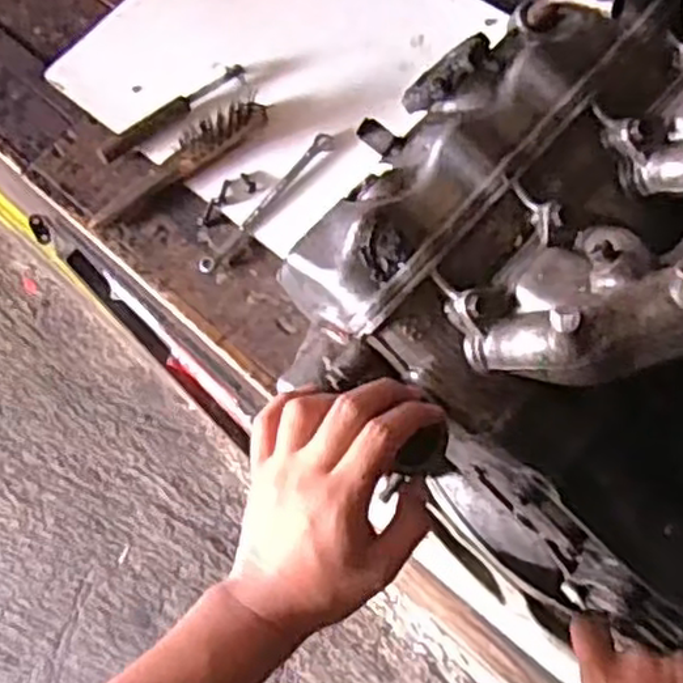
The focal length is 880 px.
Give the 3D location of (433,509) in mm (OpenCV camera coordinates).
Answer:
(74, 134, 716)

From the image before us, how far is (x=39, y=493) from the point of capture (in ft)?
4.730

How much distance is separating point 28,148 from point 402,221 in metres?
0.568

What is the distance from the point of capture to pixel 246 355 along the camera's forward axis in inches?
31.71

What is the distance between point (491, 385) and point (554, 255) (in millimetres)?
79

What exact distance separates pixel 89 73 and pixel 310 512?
26.27 inches

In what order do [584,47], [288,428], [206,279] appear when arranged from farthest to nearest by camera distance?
[206,279], [584,47], [288,428]

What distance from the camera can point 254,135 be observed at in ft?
2.876

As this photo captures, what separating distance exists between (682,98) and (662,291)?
140 mm

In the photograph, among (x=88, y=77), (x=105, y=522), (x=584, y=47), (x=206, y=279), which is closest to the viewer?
(x=584, y=47)

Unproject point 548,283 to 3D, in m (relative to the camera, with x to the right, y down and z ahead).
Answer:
(0.110, -0.031, 0.467)

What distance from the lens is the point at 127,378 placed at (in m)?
1.498

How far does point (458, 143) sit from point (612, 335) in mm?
147

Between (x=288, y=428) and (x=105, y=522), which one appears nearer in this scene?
(x=288, y=428)

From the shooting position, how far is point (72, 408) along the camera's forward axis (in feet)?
4.891

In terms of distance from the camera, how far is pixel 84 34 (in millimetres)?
959

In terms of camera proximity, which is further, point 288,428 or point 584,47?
point 584,47

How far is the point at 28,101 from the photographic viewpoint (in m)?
0.931

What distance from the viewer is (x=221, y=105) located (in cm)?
86.9

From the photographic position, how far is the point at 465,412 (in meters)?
0.493

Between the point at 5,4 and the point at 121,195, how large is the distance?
0.304 m

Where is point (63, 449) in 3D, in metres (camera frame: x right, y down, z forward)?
(-0.461, 0.177, 1.468)

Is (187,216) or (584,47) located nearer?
(584,47)
